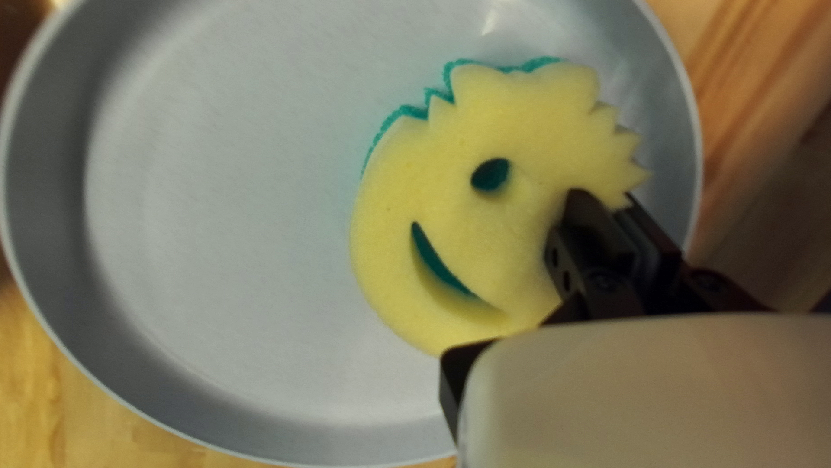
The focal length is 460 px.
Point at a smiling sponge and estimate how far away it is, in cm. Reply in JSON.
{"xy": [480, 158], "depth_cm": 13.8}
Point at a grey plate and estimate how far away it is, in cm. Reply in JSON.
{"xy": [197, 108], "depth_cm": 15.8}
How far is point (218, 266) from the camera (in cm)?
19.2
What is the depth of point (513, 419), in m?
0.066
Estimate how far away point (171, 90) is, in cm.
15.4
